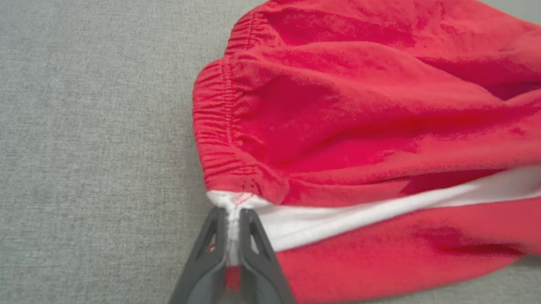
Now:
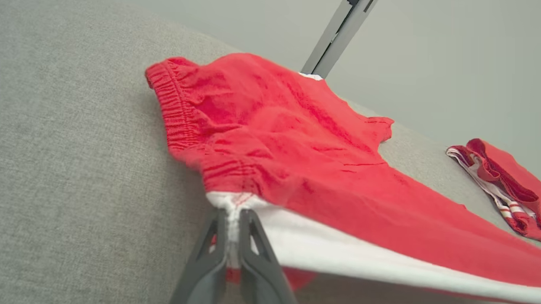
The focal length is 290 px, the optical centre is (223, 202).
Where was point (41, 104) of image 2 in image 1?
[55, 148]
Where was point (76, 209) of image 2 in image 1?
[142, 302]
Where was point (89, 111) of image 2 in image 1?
[119, 137]
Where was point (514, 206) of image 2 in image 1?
out of view
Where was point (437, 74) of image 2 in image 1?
out of view
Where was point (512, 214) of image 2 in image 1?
out of view
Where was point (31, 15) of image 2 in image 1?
[12, 14]
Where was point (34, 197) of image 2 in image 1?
[84, 300]
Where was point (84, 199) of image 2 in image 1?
[149, 282]
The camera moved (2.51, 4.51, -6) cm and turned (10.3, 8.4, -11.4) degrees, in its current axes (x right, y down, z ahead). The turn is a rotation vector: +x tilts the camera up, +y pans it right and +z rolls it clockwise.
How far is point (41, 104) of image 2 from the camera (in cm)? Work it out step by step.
Match in image 1: (55, 148)
Lens distortion: small
With the camera's turn undone = (55, 148) rotated by (-10.3, -8.4, 11.4) degrees = (9, 159)
Disparity in y = 159 − 104 = 55 px
Pixels from centre = 159 − 202 = -43 px
Depth = (focal length × move down − pixels from centre × move ahead) / disparity = (290 × 4.51 − (-43) × (-6)) / 55 = (1307.9 − 258) / 55 = 1049.9 / 55 = 19.1 cm
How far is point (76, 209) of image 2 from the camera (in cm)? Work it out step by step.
Match in image 1: (142, 302)
Lens distortion: small
With the camera's turn undone = (142, 302) rotated by (-10.3, -8.4, 11.4) degrees = (58, 347)
Disparity in y = 347 − 209 = 138 px
Pixels from centre = 347 − 202 = 145 px
Depth = (focal length × move down − pixels from centre × move ahead) / disparity = (290 × 4.51 − 145 × (-6)) / 138 = (1307.9 − (-870)) / 138 = 2177.9 / 138 = 15.8 cm
